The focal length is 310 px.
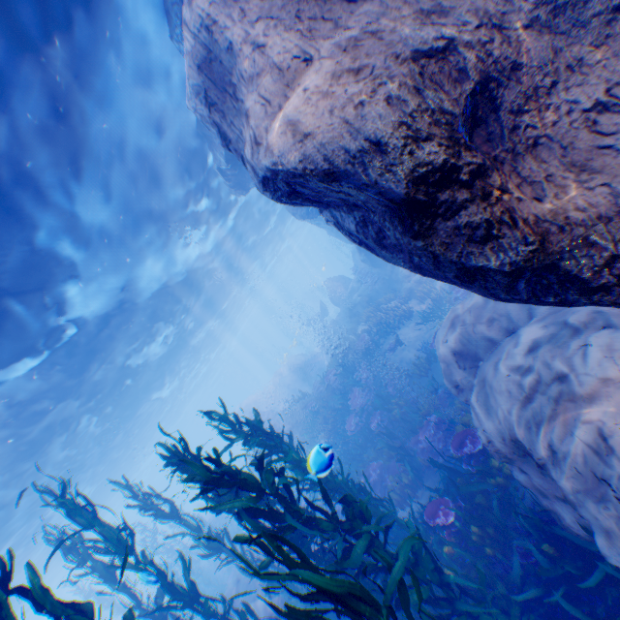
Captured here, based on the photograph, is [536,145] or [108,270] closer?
[536,145]

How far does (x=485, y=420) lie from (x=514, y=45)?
4545 millimetres

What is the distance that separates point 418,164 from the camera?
246cm

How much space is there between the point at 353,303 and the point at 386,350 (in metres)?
7.93

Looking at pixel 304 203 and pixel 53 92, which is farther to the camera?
pixel 53 92

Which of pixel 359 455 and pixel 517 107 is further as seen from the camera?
pixel 359 455

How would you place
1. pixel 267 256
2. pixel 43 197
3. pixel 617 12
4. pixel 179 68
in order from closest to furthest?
pixel 617 12
pixel 43 197
pixel 179 68
pixel 267 256

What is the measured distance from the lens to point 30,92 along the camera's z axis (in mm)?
5953

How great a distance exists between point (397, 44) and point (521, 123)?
53.3 inches

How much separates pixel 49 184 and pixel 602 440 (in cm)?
1087

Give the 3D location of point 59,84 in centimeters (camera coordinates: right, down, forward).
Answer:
(-512, -460, 633)

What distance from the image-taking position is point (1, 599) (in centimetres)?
288

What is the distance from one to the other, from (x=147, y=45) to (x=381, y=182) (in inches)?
343

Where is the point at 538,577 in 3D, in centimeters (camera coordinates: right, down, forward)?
(356, 418, 484)

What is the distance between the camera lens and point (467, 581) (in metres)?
4.14

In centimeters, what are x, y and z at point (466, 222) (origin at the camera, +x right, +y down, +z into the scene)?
(127, -71, 251)

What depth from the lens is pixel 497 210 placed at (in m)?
2.47

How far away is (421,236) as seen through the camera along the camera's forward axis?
8.82 ft

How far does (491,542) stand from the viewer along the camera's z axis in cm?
589

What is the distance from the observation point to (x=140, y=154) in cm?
949

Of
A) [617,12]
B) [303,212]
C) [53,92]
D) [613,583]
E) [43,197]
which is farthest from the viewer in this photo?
[303,212]

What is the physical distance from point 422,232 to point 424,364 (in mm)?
11790

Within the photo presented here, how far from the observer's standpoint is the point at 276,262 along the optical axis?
164 feet
